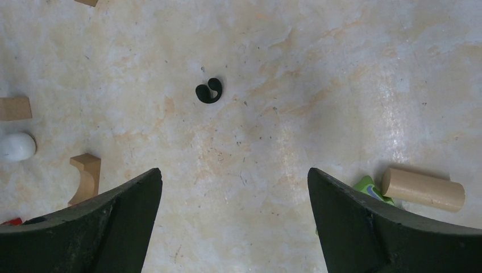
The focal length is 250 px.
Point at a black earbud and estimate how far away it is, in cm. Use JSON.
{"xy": [203, 92], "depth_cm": 24.3}
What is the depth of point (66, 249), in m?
0.065
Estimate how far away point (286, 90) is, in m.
0.228
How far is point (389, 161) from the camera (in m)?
0.212
